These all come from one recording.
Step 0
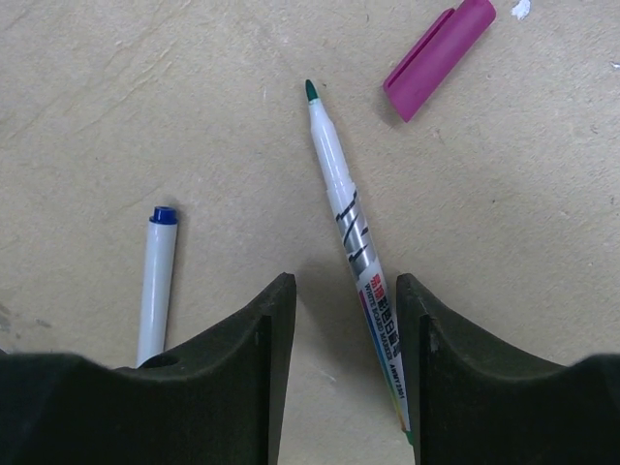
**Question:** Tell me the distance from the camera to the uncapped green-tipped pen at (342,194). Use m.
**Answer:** 0.141

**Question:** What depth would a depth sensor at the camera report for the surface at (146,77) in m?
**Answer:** 0.156

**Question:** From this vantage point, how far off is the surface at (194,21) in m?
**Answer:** 0.148

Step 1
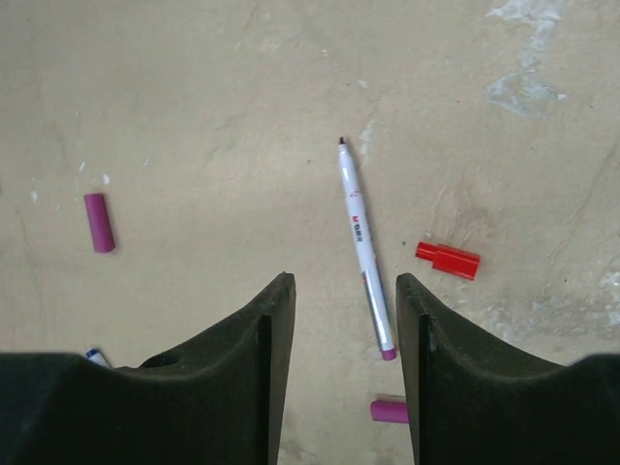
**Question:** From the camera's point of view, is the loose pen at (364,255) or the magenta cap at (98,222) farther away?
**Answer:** magenta cap

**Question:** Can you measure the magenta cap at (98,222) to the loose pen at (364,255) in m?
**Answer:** 0.191

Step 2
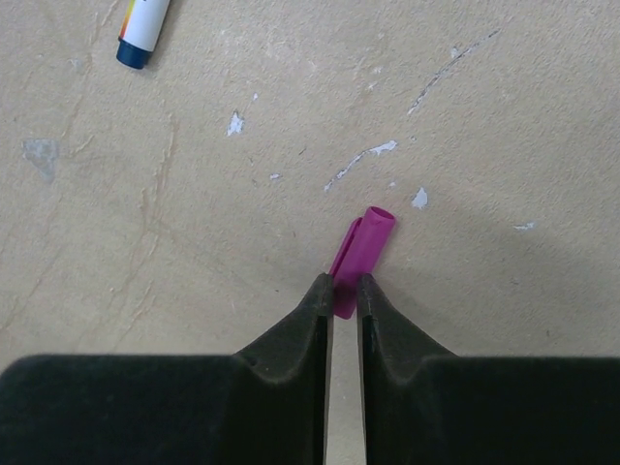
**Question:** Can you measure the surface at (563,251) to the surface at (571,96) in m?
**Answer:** 0.051

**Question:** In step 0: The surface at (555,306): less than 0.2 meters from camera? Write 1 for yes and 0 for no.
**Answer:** 1

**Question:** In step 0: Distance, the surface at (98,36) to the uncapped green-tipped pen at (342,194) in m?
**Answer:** 0.105

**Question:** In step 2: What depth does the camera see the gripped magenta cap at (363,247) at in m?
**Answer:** 0.147

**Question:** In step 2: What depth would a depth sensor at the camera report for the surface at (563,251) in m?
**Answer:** 0.136

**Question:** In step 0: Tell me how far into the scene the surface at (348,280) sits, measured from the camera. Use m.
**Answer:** 0.153

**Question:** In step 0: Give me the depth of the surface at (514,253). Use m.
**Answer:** 0.139

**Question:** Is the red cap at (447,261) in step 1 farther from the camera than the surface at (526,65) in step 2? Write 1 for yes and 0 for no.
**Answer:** 1

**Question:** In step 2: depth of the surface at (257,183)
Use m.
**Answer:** 0.158

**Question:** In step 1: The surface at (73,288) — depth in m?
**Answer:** 0.339

